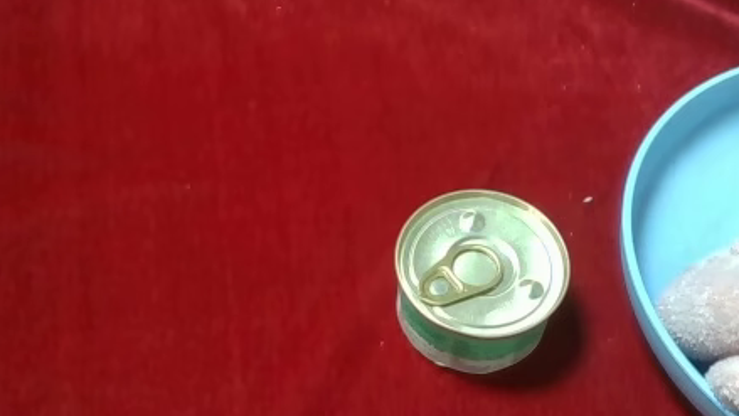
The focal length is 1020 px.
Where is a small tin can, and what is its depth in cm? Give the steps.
Pixel: (480, 260)
Edge pixels: (483, 191), (483, 373)
Apparent size = 373 - 191 = 182 px
True size ~ 7.2 cm
Distance = focal length * true size / apparent size = 1020 * 7.2 / 182 = 40.4 cm
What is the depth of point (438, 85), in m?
0.500
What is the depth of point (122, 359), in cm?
41.9
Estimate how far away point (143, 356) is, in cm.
41.9
